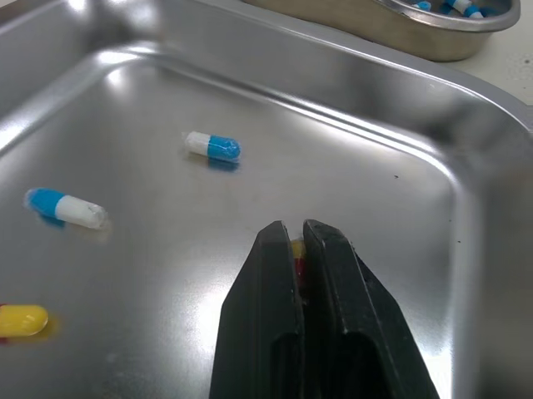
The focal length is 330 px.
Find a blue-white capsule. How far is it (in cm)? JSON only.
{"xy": [222, 149], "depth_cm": 11.5}
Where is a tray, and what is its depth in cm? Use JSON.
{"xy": [371, 140], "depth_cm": 13.3}
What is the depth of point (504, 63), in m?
0.18
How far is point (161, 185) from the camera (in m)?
0.11
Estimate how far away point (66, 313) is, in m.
0.09
